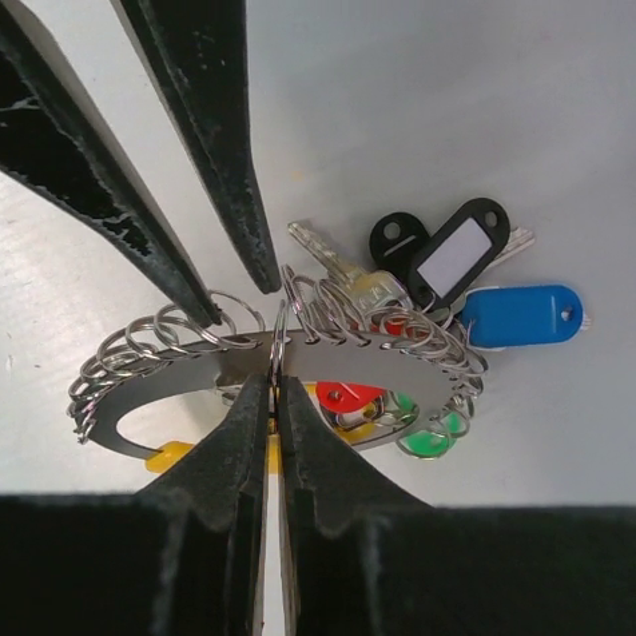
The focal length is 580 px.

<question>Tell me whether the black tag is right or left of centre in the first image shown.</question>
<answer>right</answer>
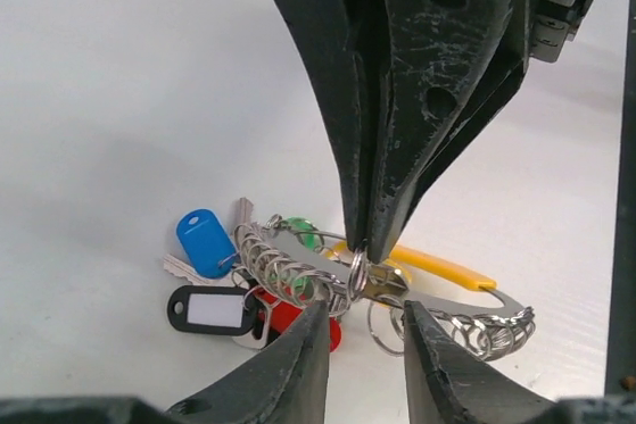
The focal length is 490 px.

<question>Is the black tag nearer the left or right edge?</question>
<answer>left</answer>
